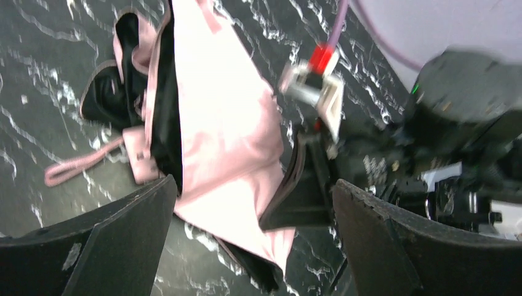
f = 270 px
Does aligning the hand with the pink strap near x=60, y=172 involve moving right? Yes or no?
no
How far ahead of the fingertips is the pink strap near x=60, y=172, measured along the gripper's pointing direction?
6.5 centimeters
